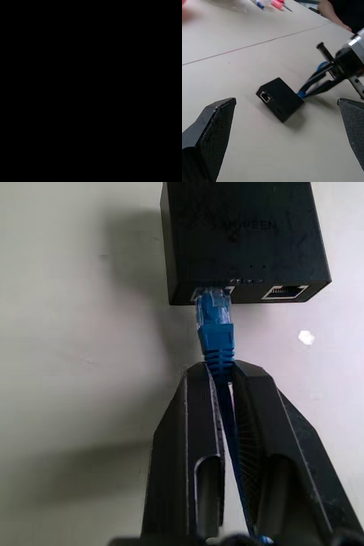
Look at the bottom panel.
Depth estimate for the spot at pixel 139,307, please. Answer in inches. 4.4
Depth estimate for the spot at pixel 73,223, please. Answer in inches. 4.4
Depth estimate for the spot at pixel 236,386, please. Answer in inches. 3.3
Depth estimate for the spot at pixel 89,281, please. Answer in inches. 4.3
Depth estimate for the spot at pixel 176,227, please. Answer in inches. 3.6
